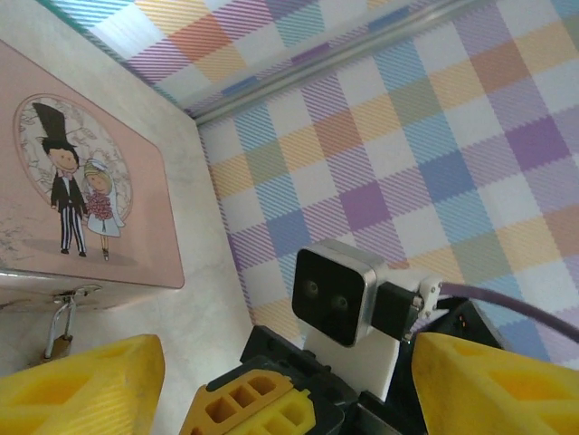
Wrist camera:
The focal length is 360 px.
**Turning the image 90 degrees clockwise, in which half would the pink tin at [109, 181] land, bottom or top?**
top

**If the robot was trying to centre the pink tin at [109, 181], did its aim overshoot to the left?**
no

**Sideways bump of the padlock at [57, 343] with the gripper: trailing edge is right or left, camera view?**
right

